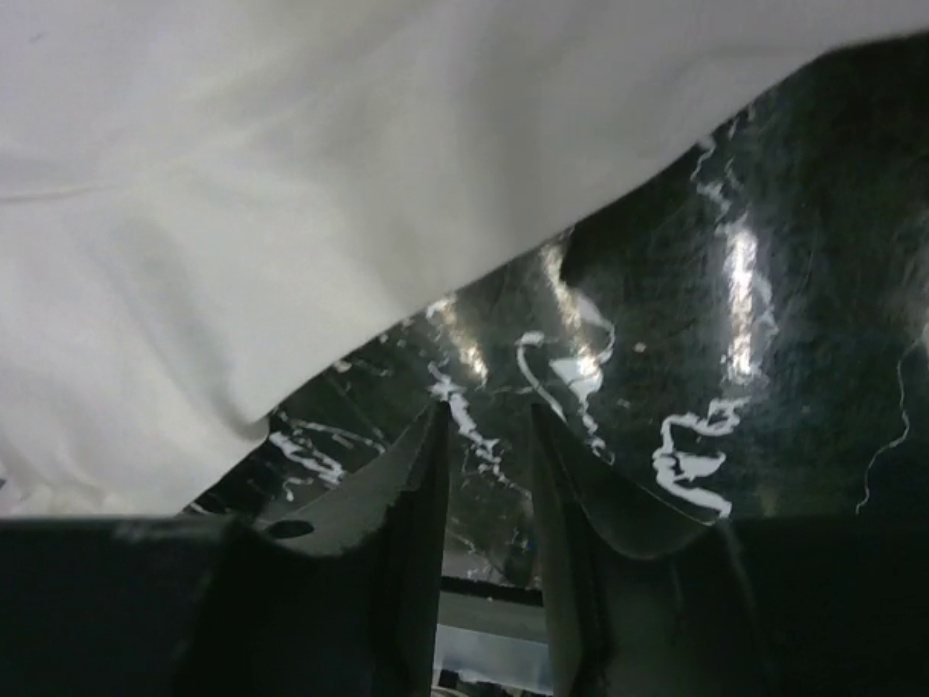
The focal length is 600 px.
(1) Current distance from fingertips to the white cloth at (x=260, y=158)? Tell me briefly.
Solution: My estimate: 0.077m.
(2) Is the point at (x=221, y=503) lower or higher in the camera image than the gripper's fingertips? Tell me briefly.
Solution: In the camera image, the point at (x=221, y=503) appears lower than the gripper's fingertips.
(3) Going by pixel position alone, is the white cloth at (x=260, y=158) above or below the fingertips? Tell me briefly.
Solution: The white cloth at (x=260, y=158) appears above the fingertips in the photo.
